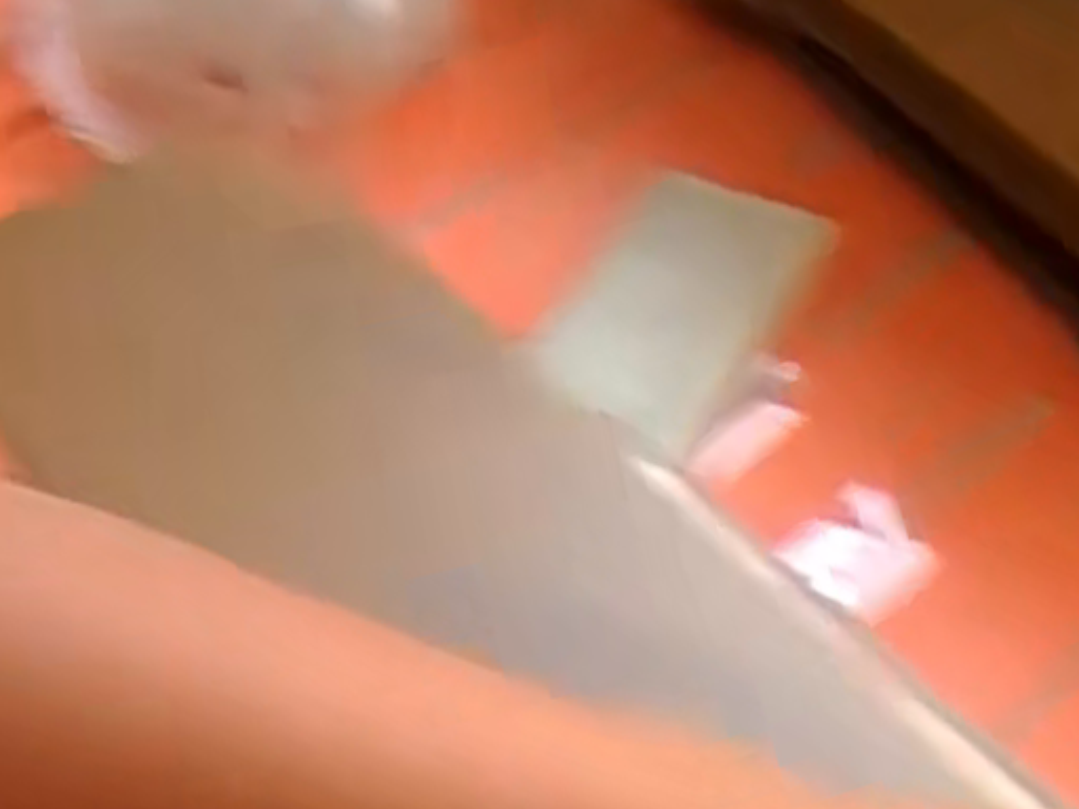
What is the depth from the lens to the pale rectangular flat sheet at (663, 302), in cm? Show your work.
Edges: (830, 219), (648, 450)
Actual size parallel to the image plane ≈ 15.3 cm
Size in pixels = sqrt((830 - 648)^2 + (450 - 219)^2) = 294 px
Focal length ≈ 1590 px
Distance = focal length * actual size / size in pixels = 1590 * 15.3 / 294 = 82.7 cm
